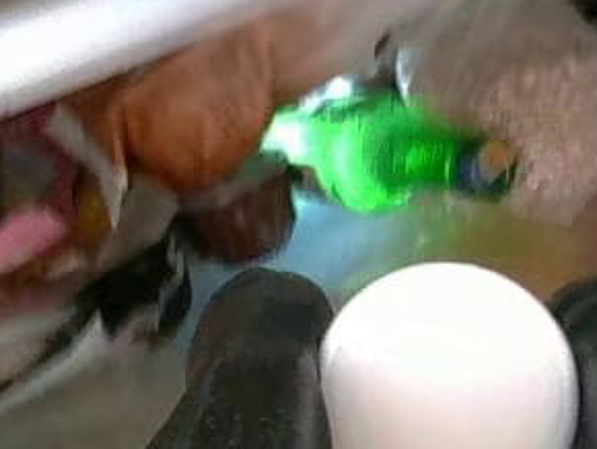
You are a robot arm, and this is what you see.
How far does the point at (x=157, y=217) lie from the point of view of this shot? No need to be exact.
Roughly 40 centimeters from the viewpoint.
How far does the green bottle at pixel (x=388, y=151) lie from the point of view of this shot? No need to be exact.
Roughly 43 centimeters from the viewpoint.
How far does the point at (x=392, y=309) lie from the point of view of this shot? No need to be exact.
Roughly 9 centimeters from the viewpoint.
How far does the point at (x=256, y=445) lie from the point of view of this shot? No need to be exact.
Roughly 7 centimeters from the viewpoint.
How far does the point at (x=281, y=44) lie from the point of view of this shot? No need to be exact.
Roughly 40 centimeters from the viewpoint.
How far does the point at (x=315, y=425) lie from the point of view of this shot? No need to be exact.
Roughly 8 centimeters from the viewpoint.
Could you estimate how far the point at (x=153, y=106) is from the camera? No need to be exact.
Depth: 38 centimeters.
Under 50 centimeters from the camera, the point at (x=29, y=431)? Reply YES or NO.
YES
